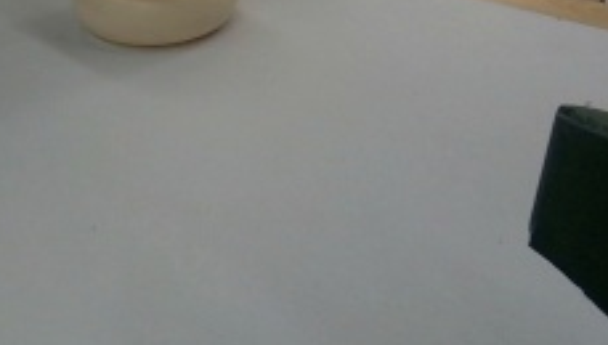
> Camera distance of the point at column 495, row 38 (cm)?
~35.6 centimeters
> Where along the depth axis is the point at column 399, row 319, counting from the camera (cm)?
~18.9 centimeters
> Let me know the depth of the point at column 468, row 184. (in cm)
~24.4 centimeters
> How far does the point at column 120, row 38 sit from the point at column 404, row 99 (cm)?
~15.9 centimeters
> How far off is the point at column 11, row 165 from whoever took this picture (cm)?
~23.0 centimeters
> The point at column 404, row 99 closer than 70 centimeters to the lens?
yep
